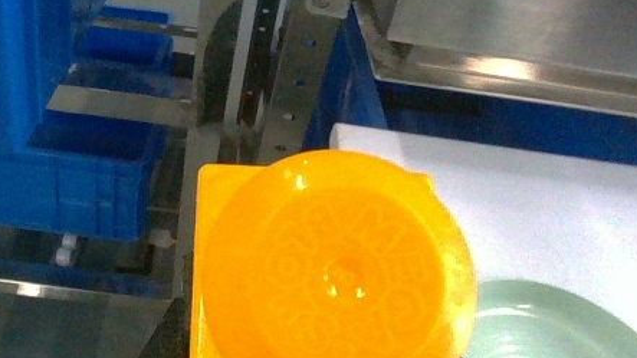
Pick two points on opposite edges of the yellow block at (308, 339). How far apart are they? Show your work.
True size ≈ 3.2 cm
Edge pixels: (192, 333), (463, 347)
Apparent size = √((463 − 192)² + (347 − 333)²) = 271 px
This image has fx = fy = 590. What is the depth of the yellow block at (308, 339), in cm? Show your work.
Depth = focal length × true size / apparent size = 590 × 3.2 / 271 = 7.0 cm
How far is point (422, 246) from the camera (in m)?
0.067
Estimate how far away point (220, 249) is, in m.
0.070
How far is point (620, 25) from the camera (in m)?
0.385
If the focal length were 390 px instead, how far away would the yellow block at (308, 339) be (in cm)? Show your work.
Depth = focal length × true size / apparent size = 390 × 3.2 / 271 = 4.6 cm
